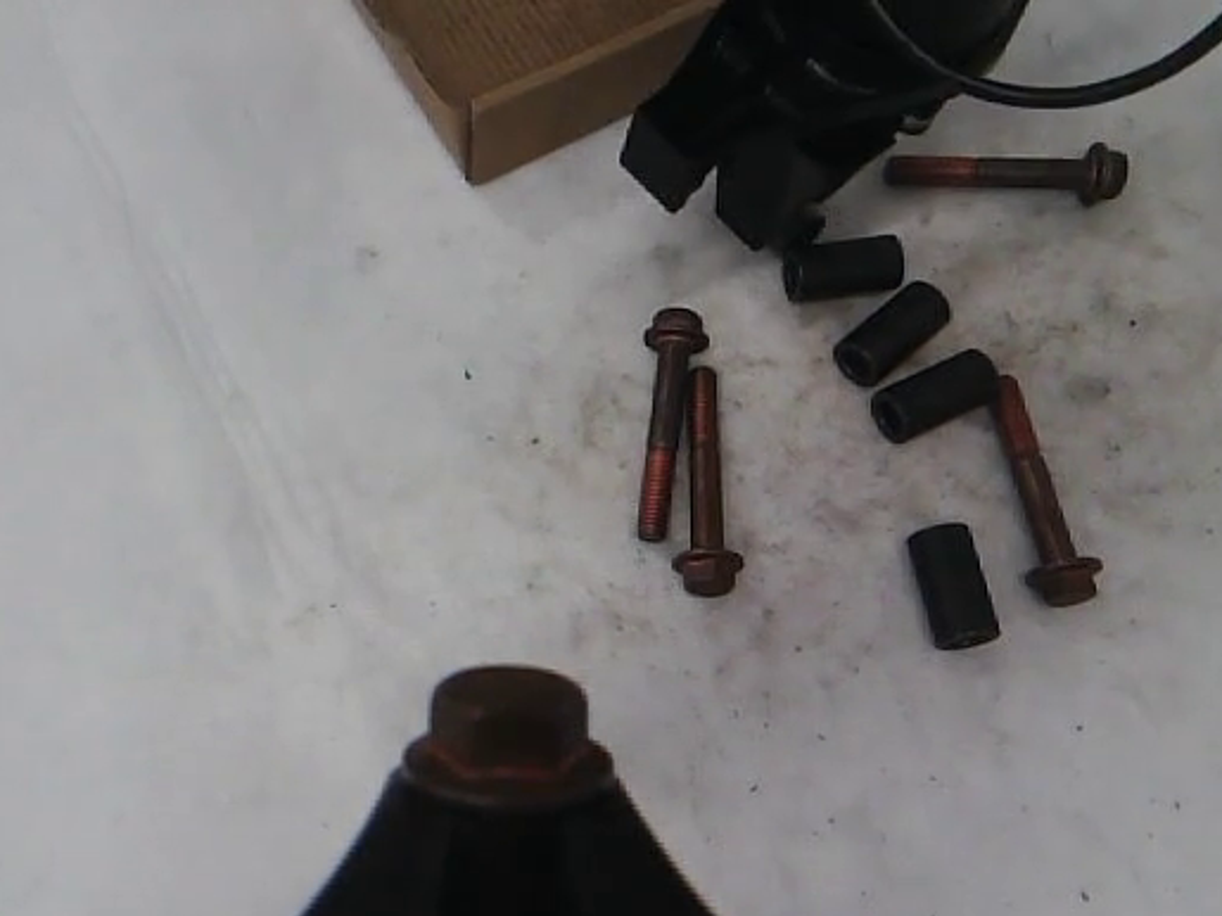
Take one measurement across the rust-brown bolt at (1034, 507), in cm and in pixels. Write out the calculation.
Physical size ≈ 6.0 cm
Endpoints: (994, 421), (1079, 604)
Size in the image = √((1079 - 994)² + (604 - 421)²) = 202 px
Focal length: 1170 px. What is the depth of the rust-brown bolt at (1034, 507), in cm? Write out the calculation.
Distance from the camera = focal length · physical size / size in the image = 1170 · 6.0 / 202 = 34.8 cm
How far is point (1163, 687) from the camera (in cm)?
33.5
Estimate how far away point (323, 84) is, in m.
0.41
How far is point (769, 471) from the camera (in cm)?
35.9
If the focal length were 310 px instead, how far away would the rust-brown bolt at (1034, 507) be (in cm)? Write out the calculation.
Distance from the camera = focal length · physical size / size in the image = 310 · 6.0 / 202 = 9.2 cm
